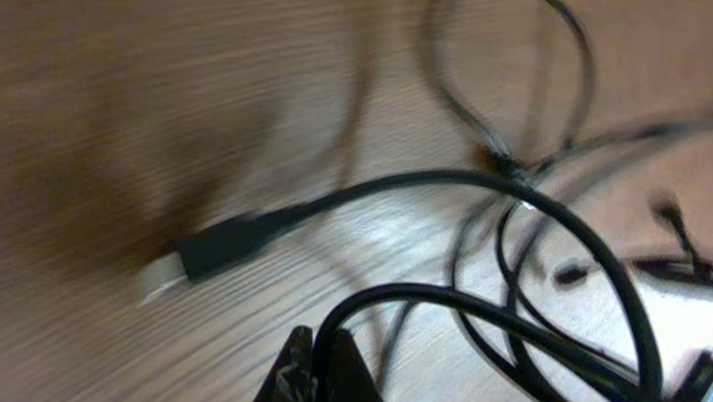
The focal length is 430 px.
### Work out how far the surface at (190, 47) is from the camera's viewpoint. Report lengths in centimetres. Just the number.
10.1

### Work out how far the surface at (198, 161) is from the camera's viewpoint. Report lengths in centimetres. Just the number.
10.8

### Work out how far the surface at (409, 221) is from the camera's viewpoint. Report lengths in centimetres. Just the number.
16.2

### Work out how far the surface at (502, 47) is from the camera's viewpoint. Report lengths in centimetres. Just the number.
18.0

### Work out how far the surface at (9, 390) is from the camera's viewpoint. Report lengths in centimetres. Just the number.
9.0

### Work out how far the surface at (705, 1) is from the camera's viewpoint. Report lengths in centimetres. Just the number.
32.2

